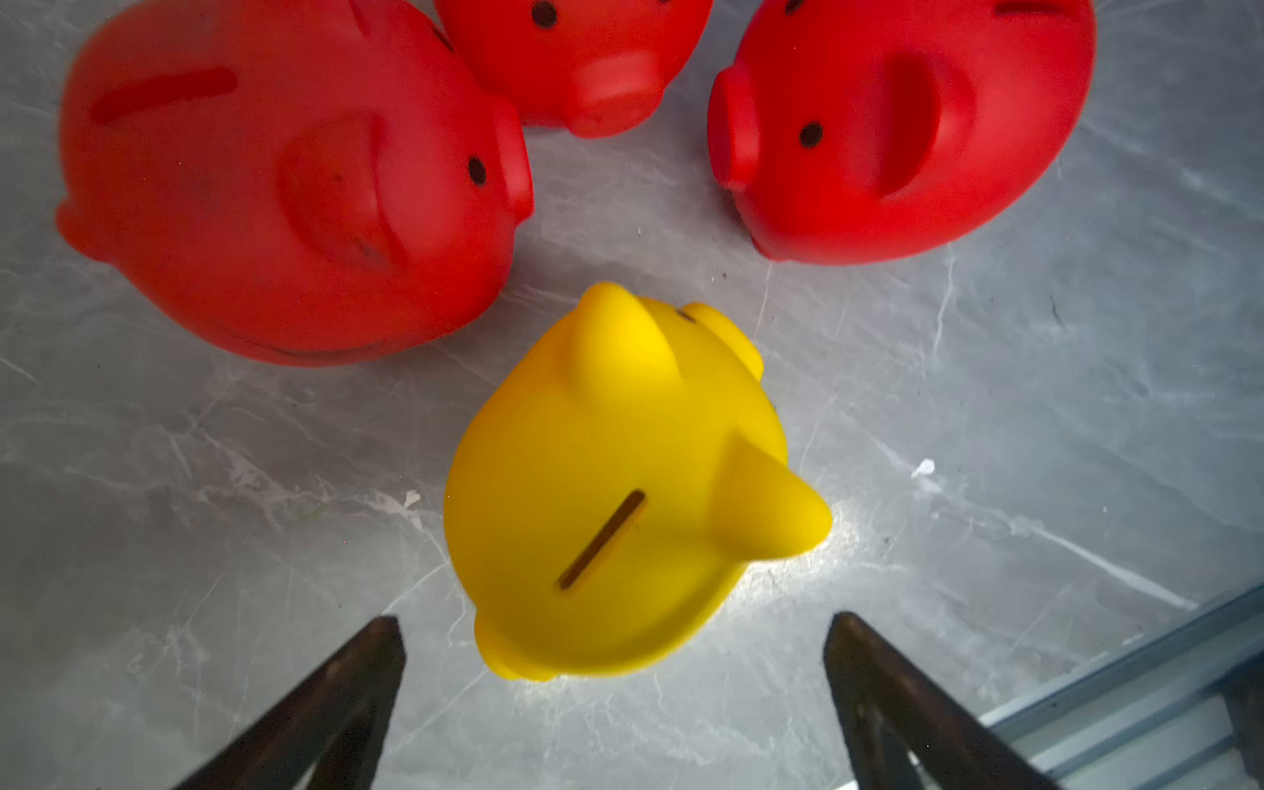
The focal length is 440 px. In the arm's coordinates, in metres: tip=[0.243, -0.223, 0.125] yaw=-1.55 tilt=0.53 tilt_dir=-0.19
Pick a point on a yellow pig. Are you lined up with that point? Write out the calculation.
Yellow pig: pixel (601, 494)
Spot straight below the gripper: (609, 602)
Offset right in the picture ≈ -0.003 m
Offset up in the picture ≈ 0.027 m
Picture right, in the arm's axes = (cos(yaw), sin(yaw)) = (cos(-1.55), sin(-1.55)) = (0.021, -1.000)
Picture up, in the arm's axes = (-sin(yaw), cos(yaw)) = (1.000, 0.021)
Move = offset right · picture right + offset up · picture up = -0.003 · (0.021, -1.000) + 0.027 · (1.000, 0.021) = (0.027, 0.004) m
New position = tip + move = (0.243, -0.223) + (0.027, 0.004) = (0.270, -0.219) m
Distance to move = √(0.027² + 0.004²) = 0.027 m
Lined up (within 0.02 m)? 0.027 ≥ 0.02, so no
